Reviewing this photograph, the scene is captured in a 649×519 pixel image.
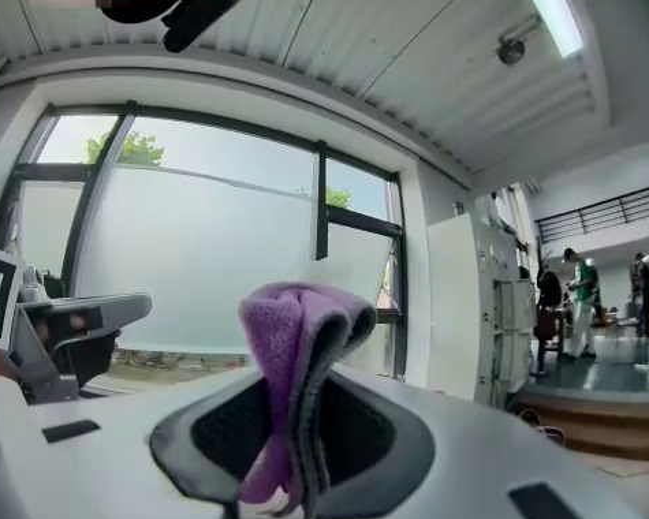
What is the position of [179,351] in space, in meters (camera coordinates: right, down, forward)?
(-0.919, 0.602, 1.055)

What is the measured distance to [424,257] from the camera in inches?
69.84

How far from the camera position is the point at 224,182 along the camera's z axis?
54.24 inches

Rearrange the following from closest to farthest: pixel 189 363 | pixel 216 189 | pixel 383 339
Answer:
pixel 189 363 < pixel 216 189 < pixel 383 339

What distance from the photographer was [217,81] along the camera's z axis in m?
1.11

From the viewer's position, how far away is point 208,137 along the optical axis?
1384 millimetres

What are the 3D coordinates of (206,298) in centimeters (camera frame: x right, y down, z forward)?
(-76.5, 25.6, 119.8)

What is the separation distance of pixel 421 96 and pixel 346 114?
695 millimetres

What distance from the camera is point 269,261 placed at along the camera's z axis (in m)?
1.44

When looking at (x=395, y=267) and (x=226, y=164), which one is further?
(x=395, y=267)

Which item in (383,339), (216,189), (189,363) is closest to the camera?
(189,363)

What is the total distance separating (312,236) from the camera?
5.185ft

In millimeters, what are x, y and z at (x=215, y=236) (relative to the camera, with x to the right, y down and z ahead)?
(-747, -162, 1287)

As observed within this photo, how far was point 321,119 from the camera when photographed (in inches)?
59.56

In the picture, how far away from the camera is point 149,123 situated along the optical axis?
3.795 ft

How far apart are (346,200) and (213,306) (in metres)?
1.45

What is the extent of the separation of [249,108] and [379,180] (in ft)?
4.81

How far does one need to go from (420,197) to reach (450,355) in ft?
4.55

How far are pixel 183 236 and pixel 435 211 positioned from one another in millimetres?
2185

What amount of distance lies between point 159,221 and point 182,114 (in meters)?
0.97

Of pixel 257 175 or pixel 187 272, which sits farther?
pixel 257 175

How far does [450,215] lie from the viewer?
6.786 ft

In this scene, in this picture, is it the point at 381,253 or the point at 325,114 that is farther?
the point at 381,253
